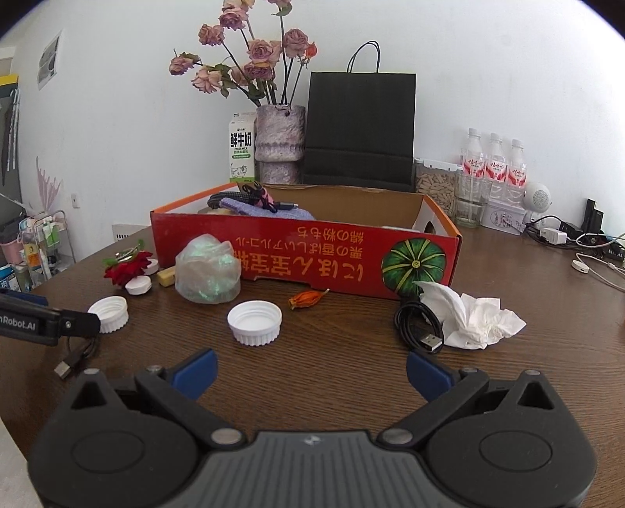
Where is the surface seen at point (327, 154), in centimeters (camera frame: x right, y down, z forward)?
(3.3, -29.9, 63.6)

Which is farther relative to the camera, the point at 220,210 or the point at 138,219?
the point at 138,219

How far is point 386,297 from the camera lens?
0.896ft

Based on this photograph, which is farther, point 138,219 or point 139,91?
point 138,219

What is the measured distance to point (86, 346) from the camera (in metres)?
0.19

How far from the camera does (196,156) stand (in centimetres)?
85.6

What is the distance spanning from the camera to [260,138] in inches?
26.03

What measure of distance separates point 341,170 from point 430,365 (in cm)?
61.2

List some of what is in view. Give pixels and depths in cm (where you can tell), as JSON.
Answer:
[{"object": "dried orange bud", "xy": [308, 299], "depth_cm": 25.6}, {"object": "black paper bag", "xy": [359, 129], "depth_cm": 59.1}, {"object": "milk carton", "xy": [240, 152], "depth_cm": 70.8}, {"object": "tissue", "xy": [472, 316], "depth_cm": 20.7}, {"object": "white cap", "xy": [255, 322], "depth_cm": 21.8}, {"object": "black USB cable", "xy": [420, 326]}]

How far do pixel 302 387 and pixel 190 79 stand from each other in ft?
3.35

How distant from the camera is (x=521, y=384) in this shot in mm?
69

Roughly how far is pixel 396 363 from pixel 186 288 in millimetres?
187

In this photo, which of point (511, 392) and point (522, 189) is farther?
point (522, 189)

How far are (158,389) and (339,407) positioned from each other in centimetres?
11.8

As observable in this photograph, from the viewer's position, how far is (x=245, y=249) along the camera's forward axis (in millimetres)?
282

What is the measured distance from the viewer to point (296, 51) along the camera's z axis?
1.615 feet

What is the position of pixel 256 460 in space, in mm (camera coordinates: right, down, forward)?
(-11, 34, 48)

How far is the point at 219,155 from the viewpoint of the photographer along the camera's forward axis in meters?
0.83
